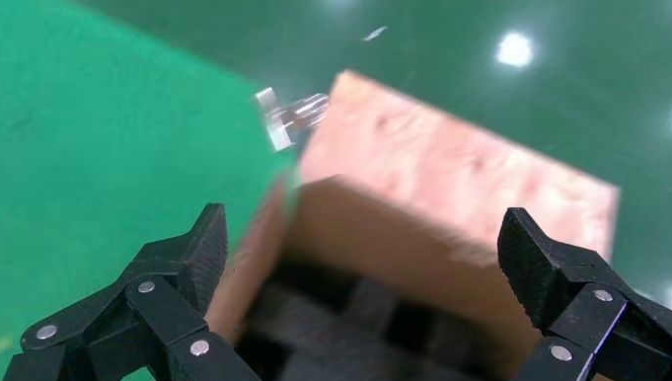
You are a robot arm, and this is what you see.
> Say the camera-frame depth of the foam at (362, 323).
42.1 cm
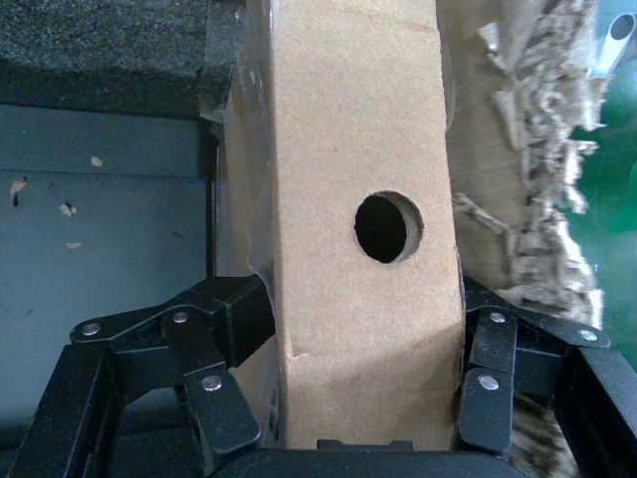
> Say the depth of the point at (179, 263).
29.2 cm
